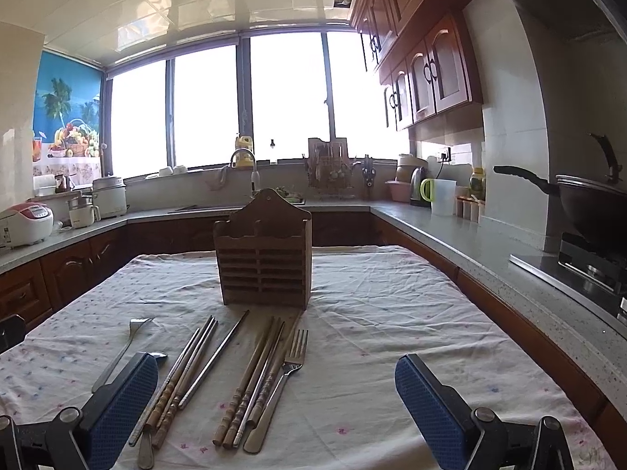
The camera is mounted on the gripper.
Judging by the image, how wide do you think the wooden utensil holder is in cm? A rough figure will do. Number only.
15
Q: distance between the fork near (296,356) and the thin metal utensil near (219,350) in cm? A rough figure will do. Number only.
10
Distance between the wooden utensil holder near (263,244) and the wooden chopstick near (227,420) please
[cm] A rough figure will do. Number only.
27
